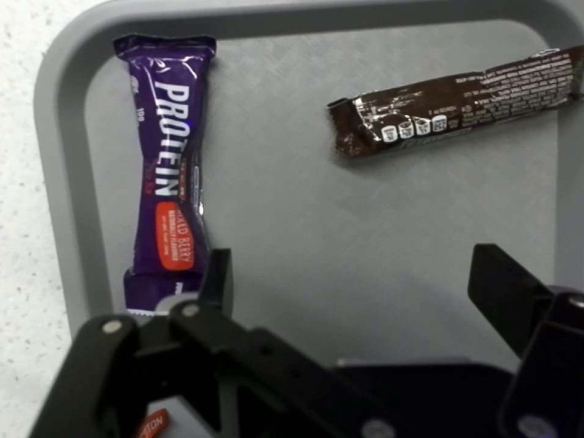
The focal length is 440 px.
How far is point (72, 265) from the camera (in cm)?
23.7
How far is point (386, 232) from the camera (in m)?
0.261
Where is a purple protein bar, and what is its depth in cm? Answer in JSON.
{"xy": [169, 152], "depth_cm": 21.5}
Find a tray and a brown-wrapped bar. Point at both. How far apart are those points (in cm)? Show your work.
Tray: at (301, 212), depth: about 25.6 cm
Brown-wrapped bar: at (465, 104), depth: about 22.2 cm
Offset in the image plane: about 9.6 cm
Depth offset = 25.6 - 22.2 = 3.4 cm
Distance = sqrt(offset in the image plane^2 + depth offset^2) = sqrt(9.6^2 + 3.4^2) = 10.2 cm
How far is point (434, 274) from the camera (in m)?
0.267
